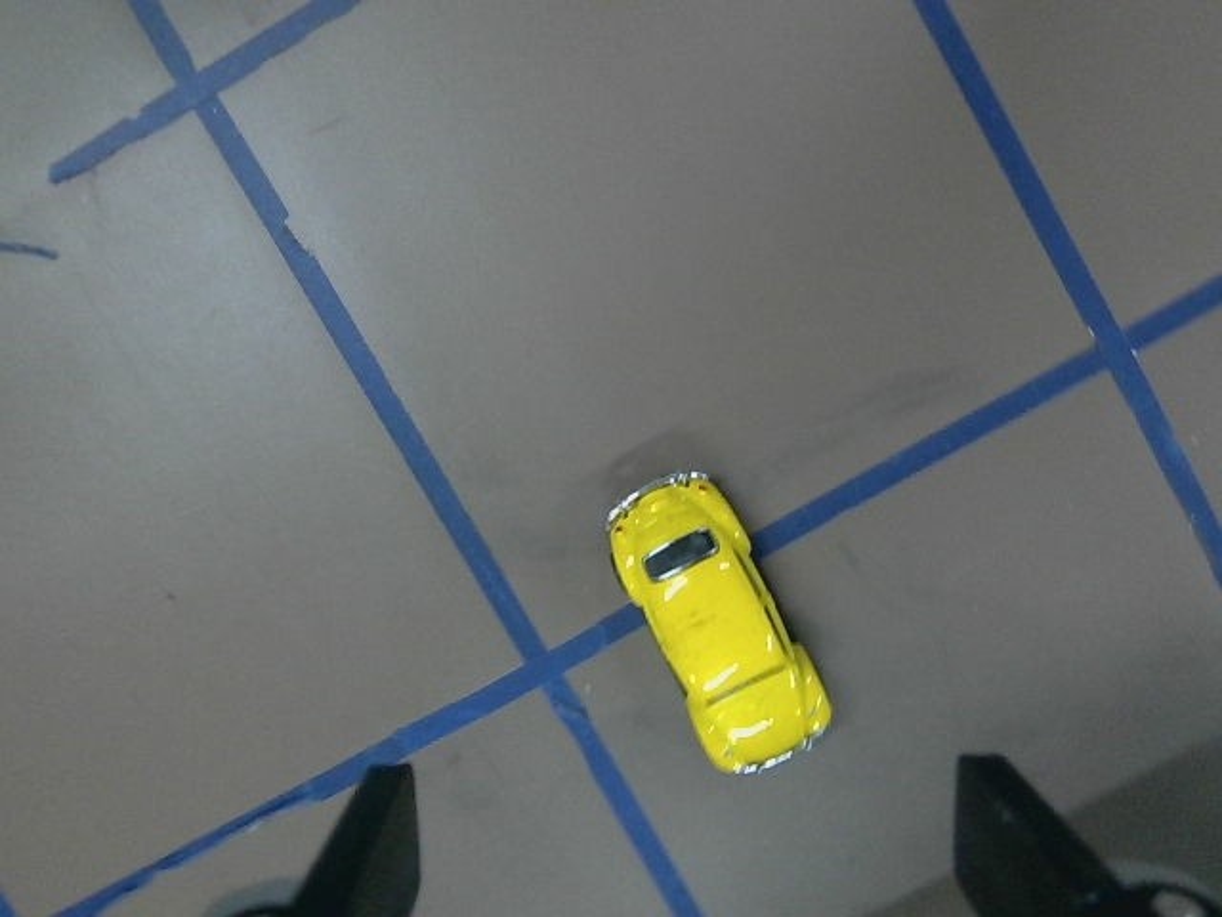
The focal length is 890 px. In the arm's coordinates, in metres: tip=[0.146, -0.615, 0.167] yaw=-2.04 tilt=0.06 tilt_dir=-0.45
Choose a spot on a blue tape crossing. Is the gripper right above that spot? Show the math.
Blue tape crossing: pixel (1117, 354)
Spot straight below the gripper: (651, 605)
Offset right in the picture ≈ 0.172 m
Offset up in the picture ≈ 0.084 m
Picture right, in the arm's axes = (cos(yaw), sin(yaw)) = (cos(-2.04), sin(-2.04)) = (-0.452, -0.892)
Picture up, in the arm's axes = (-sin(yaw), cos(yaw)) = (0.892, -0.452)
Move = offset right * picture right + offset up * picture up = 0.172 * (-0.452, -0.892) + 0.084 * (0.892, -0.452) = (-0.003, -0.191) m
Goal = tip + move = (0.146, -0.615) + (-0.003, -0.191) = (0.143, -0.806) m
Length of the move = sqrt((-0.003)^2 + (-0.191)^2) = 0.191 m
Lined up (within 0.02 m)? 0.191 >= 0.02, so no
